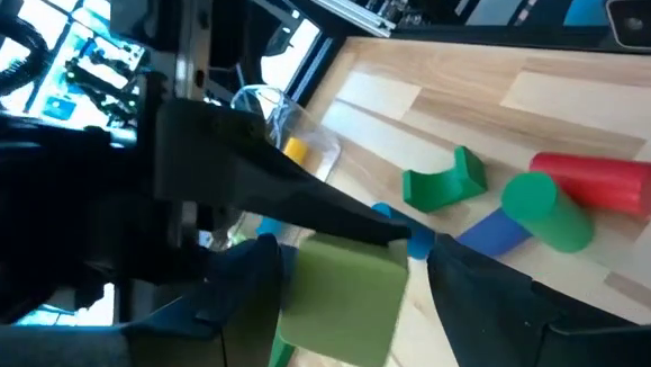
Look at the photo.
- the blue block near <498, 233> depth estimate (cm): 25
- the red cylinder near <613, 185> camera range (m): 0.20
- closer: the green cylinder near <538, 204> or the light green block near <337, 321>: light green block
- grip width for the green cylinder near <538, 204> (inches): 1
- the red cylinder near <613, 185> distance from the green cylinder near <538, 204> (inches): 2
